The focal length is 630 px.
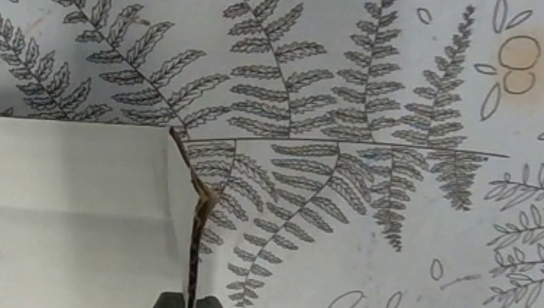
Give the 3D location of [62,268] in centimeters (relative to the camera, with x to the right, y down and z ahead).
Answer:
(-5.7, 3.1, 16.2)

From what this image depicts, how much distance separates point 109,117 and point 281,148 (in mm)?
44

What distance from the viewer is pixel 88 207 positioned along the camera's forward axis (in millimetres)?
156

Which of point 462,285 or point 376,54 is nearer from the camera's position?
point 376,54

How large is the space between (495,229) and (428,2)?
0.06m

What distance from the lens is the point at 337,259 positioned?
0.17 m

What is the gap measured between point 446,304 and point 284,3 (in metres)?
0.09

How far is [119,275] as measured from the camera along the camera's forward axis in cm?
16.2

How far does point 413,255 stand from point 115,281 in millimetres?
80

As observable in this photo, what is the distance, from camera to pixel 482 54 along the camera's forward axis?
15.2 centimetres

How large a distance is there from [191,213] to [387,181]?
0.05 m

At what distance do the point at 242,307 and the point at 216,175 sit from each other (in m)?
0.04

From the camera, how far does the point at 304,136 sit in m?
0.16

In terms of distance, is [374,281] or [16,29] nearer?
[16,29]

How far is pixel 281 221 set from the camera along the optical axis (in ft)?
0.54

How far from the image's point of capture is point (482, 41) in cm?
15.1

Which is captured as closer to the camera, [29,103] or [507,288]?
[29,103]

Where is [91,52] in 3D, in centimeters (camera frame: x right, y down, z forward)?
(-4.3, -2.4, 14.9)

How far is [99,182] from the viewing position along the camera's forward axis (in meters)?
0.15

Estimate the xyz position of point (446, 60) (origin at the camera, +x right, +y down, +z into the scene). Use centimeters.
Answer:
(3.9, -2.1, 15.2)

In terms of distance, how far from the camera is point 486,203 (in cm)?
16.5
